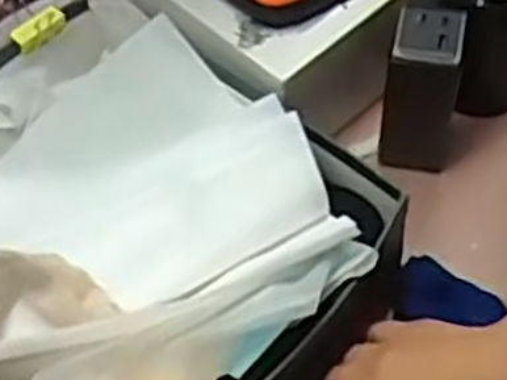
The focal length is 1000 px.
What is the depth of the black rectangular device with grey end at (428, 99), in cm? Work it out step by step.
Endpoints: (433, 7), (409, 170)
True span ≈ 12.0 cm
Span in pixels = √((433 - 409)² + (170 - 7)²) = 165 px
Depth = focal length × true span / span in pixels = 1000 × 12.0 / 165 = 72.7 cm
